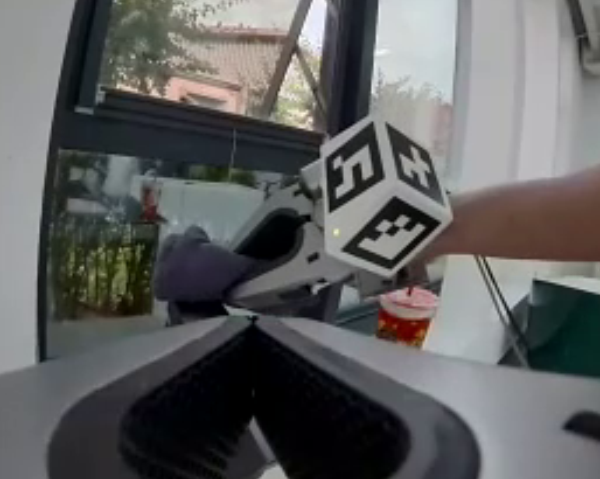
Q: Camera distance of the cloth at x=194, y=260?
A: 29.7 centimeters
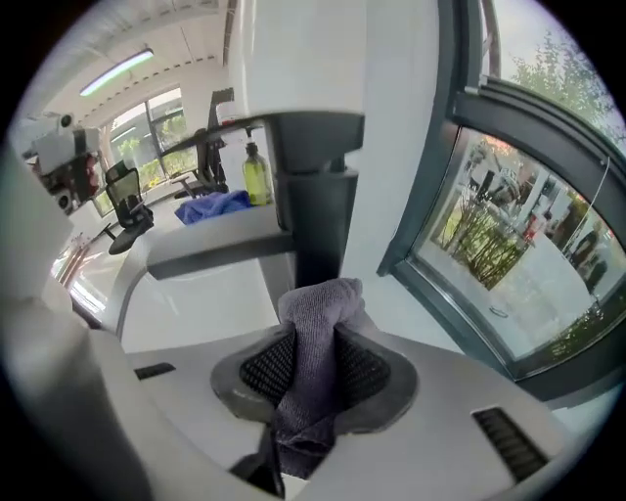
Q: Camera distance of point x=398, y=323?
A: 47.1 centimeters
